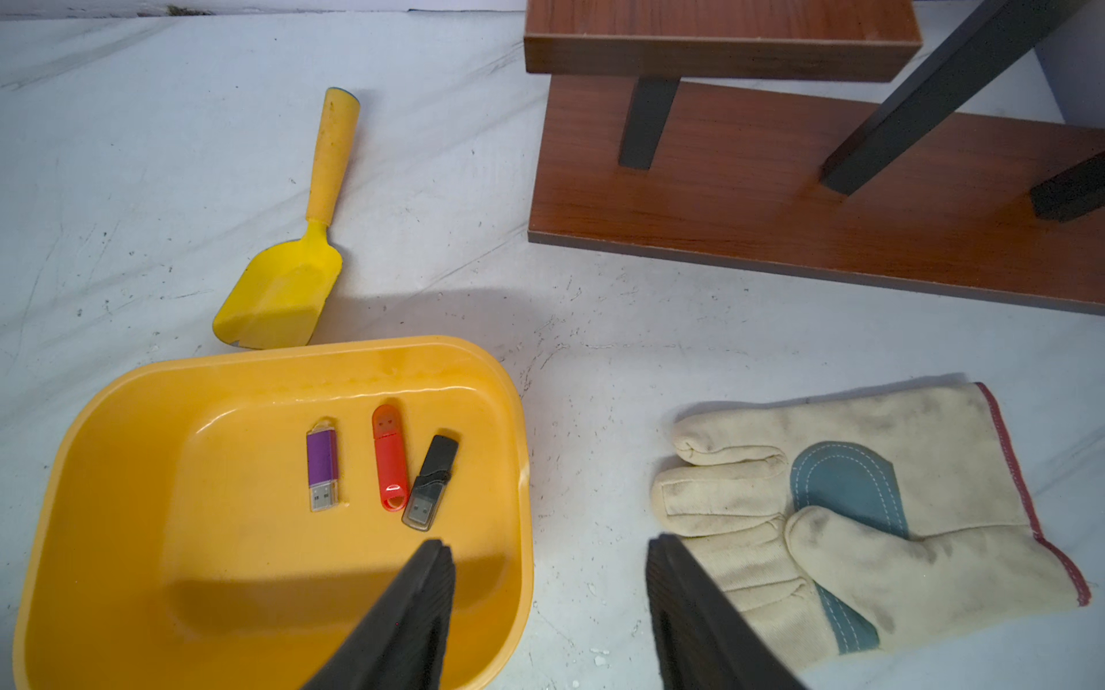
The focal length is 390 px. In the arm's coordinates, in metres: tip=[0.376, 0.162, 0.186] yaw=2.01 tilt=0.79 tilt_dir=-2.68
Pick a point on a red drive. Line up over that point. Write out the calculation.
Red drive: at (385, 418)
Spot straight below the gripper: (554, 509)
Offset right in the image ≈ -0.115 m
Offset up in the image ≈ 0.053 m
Image right, in the arm's axes = (cos(yaw), sin(yaw)) = (cos(2.01), sin(2.01)) = (-0.425, 0.905)
Image up, in the arm's axes = (-sin(yaw), cos(yaw)) = (-0.905, -0.425)
Move = offset right · image right + offset up · image up = -0.115 · (-0.425, 0.905) + 0.053 · (-0.905, -0.425) = (0.001, -0.127) m
New position = tip + move = (0.376, 0.162) + (0.001, -0.127) = (0.377, 0.035) m
Distance to move = √(0.001² + (-0.127)²) = 0.127 m
Lined up to begin with (within 0.02 m)? 0.127 ≥ 0.02, so no
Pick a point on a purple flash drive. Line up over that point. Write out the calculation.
Purple flash drive: at (324, 434)
Spot straight below the gripper: (554, 509)
Offset right in the image ≈ -0.157 m
Offset up in the image ≈ 0.043 m
Image right, in the arm's axes = (cos(yaw), sin(yaw)) = (cos(2.01), sin(2.01)) = (-0.425, 0.905)
Image up, in the arm's axes = (-sin(yaw), cos(yaw)) = (-0.905, -0.425)
Move = offset right · image right + offset up · image up = -0.157 · (-0.425, 0.905) + 0.043 · (-0.905, -0.425) = (0.028, -0.160) m
New position = tip + move = (0.376, 0.162) + (0.028, -0.160) = (0.404, 0.002) m
Distance to move = √(0.028² + (-0.160)²) = 0.162 m
Lined up to begin with (within 0.02 m)? 0.162 ≥ 0.02, so no
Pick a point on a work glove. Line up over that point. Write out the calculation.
Work glove: at (853, 516)
Spot straight below the gripper: (554, 509)
Offset right in the image ≈ 0.191 m
Offset up in the image ≈ -0.001 m
Image right, in the arm's axes = (cos(yaw), sin(yaw)) = (cos(2.01), sin(2.01)) = (-0.425, 0.905)
Image up, in the arm's axes = (-sin(yaw), cos(yaw)) = (-0.905, -0.425)
Move = offset right · image right + offset up · image up = 0.191 · (-0.425, 0.905) + (-0.001) · (-0.905, -0.425) = (-0.080, 0.173) m
New position = tip + move = (0.376, 0.162) + (-0.080, 0.173) = (0.296, 0.335) m
Distance to move = √((-0.080)² + 0.173²) = 0.191 m
Lined up to begin with (within 0.02 m)? 0.191 ≥ 0.02, so no
